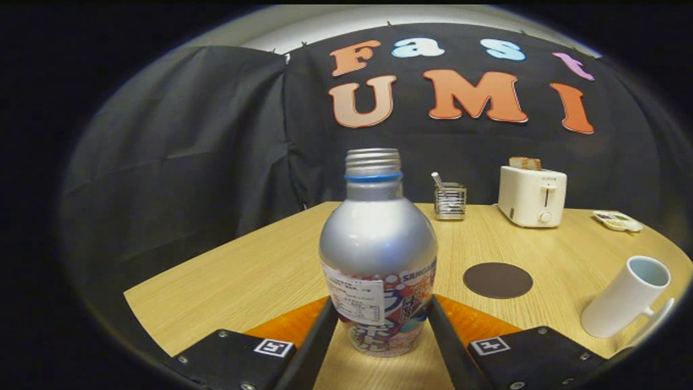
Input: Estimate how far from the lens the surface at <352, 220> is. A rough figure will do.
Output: 11 cm
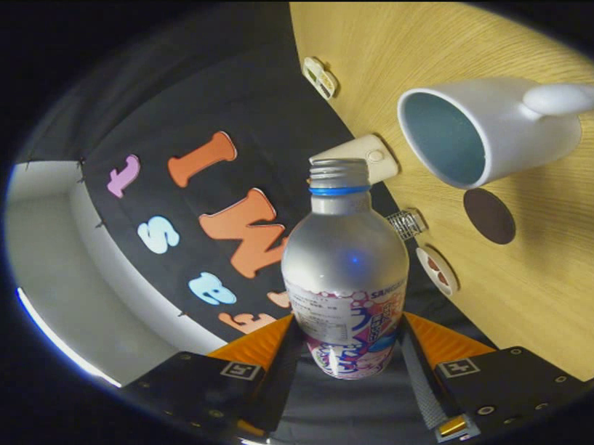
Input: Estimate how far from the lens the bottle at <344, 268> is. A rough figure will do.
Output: 9 cm
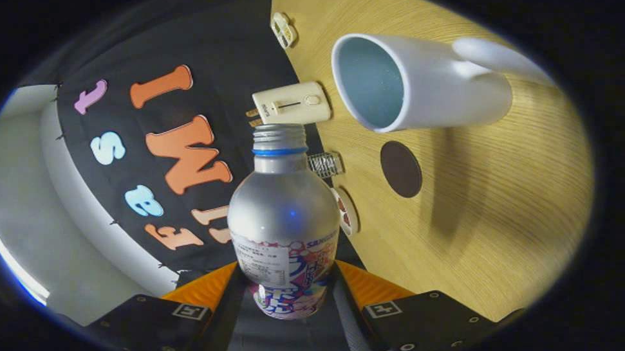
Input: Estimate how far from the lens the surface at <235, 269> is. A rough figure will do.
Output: 12 cm
